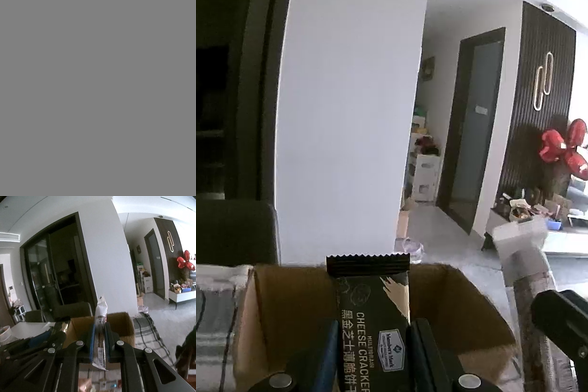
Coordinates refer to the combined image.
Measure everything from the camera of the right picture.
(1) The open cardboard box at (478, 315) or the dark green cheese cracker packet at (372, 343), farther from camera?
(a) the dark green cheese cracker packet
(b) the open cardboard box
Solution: b
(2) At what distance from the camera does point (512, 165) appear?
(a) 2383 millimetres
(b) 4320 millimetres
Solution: a
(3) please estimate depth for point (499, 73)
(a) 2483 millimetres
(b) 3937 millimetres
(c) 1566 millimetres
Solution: a
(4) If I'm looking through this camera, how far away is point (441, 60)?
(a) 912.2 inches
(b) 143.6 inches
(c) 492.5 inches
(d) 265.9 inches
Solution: b
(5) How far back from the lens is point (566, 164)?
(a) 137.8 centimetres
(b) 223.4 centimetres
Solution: b
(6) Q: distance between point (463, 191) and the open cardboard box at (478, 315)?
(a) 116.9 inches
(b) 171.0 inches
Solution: a
